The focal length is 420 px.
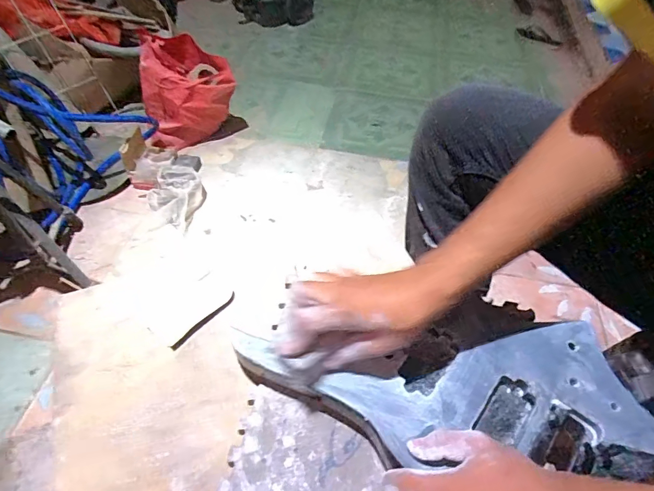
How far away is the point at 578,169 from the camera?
33.3cm

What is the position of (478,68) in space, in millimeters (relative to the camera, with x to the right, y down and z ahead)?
(681, -796, 1871)

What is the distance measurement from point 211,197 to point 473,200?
2.833ft

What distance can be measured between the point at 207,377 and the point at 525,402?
1.094ft

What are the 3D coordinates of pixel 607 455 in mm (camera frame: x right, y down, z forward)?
(260, 195, 386)

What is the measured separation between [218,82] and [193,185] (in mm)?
317

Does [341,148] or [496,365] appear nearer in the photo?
[496,365]

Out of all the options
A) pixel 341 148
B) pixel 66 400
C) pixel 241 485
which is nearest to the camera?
pixel 241 485

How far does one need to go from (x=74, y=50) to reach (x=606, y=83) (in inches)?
53.88

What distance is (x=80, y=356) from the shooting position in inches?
18.36

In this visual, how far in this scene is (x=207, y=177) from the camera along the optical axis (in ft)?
4.02

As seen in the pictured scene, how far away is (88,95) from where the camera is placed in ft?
4.21

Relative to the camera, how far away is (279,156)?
1301mm

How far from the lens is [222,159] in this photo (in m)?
1.31

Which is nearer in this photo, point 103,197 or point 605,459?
point 605,459

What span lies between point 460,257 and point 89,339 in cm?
41.9

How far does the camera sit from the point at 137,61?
1.24 m

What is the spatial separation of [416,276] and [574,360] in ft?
0.66

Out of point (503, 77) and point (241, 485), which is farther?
point (503, 77)

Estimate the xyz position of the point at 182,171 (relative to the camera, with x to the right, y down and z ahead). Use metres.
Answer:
(-0.406, -0.208, 1.171)

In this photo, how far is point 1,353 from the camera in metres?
0.86

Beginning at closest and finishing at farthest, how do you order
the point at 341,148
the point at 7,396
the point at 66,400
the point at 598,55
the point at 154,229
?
the point at 66,400 < the point at 7,396 < the point at 154,229 < the point at 341,148 < the point at 598,55

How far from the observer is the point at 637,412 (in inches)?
15.45
